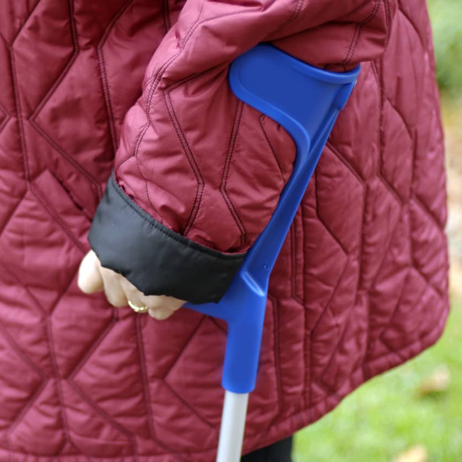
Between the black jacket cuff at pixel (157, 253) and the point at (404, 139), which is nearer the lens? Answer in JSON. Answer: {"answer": "black jacket cuff at pixel (157, 253)"}
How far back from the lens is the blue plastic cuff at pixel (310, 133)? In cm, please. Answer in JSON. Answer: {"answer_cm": 97.8}
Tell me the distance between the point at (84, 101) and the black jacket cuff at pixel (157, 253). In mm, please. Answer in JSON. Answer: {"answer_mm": 167}
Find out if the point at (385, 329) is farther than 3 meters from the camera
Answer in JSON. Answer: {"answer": false}
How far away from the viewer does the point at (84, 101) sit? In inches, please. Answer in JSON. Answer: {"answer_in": 40.9}
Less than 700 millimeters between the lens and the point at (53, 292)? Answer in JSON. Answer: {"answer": false}
